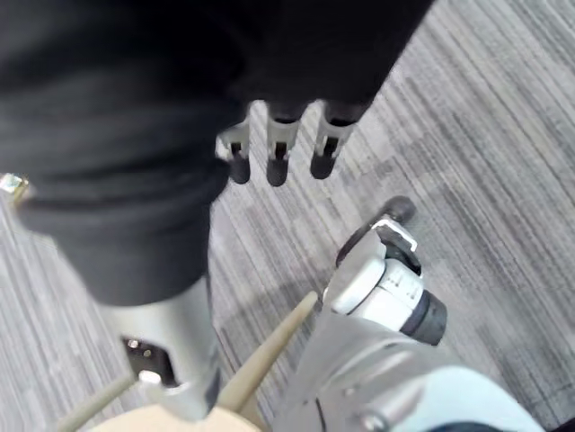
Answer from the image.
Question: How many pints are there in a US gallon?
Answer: 8 pints

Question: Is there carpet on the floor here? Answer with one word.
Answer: Yes

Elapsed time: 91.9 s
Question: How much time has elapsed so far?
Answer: The elapsed time is 91.9 seconds.

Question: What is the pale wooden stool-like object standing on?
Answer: It is standing on the grey streaked floor.

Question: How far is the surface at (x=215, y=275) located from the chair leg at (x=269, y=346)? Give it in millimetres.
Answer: around 331 mm

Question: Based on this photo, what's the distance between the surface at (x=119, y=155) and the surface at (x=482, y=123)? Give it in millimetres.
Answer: around 634 mm

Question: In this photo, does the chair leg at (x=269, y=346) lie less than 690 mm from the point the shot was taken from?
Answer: yes

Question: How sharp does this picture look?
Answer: Somewhat soft and blurry

